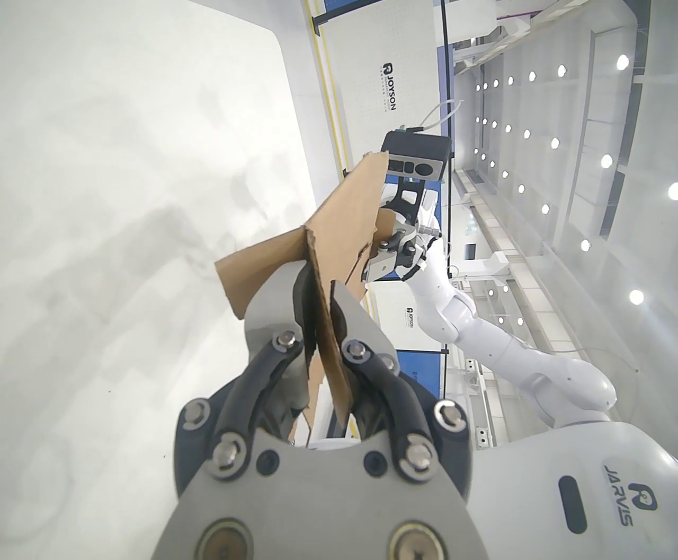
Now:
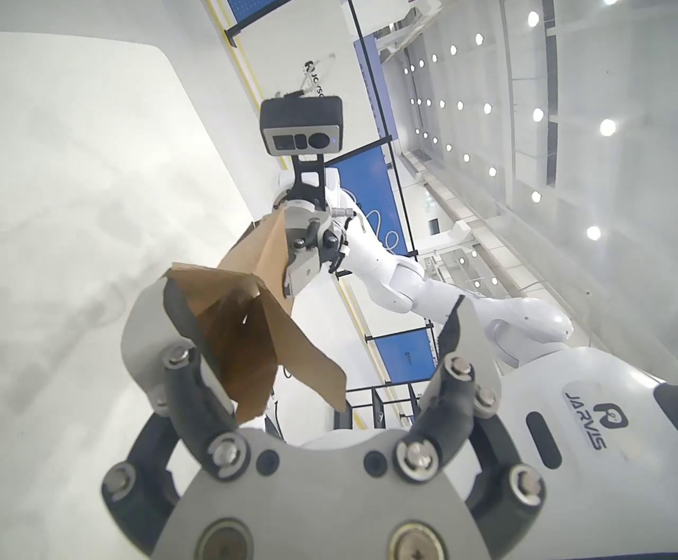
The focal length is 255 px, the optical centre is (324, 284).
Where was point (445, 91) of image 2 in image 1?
[514, 116]
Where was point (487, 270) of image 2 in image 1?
[515, 309]
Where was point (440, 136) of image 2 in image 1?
[499, 160]
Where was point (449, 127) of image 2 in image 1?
[511, 153]
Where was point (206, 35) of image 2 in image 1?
[297, 19]
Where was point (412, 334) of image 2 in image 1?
[424, 355]
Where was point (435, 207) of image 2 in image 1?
[476, 231]
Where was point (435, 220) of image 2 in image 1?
[473, 246]
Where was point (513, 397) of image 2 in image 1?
[548, 458]
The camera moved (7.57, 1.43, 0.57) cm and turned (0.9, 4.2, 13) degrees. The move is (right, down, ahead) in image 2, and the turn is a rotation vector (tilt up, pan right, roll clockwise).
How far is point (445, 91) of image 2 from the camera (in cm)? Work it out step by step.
In image 1: (514, 116)
Lens distortion: too large to triangulate
Depth by eye ≈ 549.8 cm
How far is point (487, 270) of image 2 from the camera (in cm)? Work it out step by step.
In image 1: (515, 309)
Lens distortion: too large to triangulate
Depth by eye ≈ 554.6 cm
